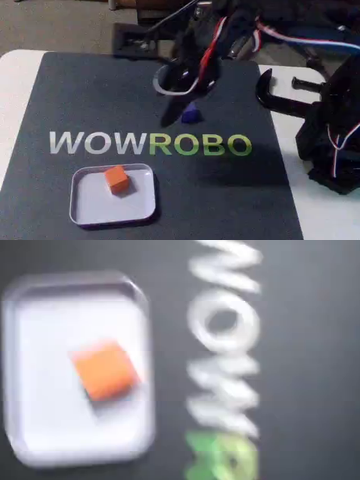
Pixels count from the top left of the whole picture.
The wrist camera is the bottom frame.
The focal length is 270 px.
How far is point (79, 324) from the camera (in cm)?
22.2
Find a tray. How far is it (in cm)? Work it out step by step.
Position in the image: (42, 415)
Edges: (71, 273), (82, 465)
Apparent size = √((82 - 71)² + (465 - 273)²) = 192 px
Physical size ≈ 15.6 cm
Depth = focal length × physical size / apparent size = 270 × 15.6 / 192 = 21.9 cm
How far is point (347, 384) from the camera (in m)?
0.232
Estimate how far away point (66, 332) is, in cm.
22.1
